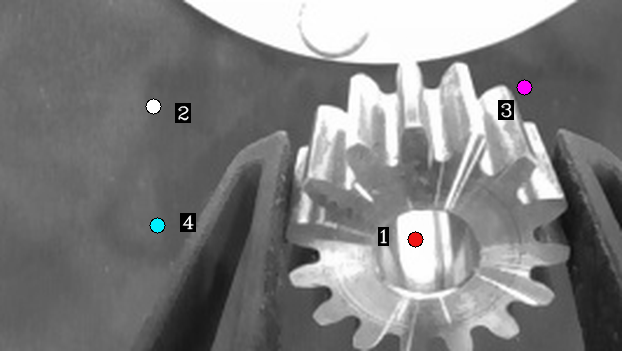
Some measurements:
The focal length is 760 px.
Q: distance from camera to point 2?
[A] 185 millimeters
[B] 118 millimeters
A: A
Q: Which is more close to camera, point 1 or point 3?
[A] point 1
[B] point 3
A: A
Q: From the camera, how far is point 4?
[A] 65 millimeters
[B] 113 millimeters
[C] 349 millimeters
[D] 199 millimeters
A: D
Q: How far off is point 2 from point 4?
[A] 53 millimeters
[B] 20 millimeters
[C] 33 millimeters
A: C
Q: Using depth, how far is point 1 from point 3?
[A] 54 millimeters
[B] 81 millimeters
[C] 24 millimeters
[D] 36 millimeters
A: B
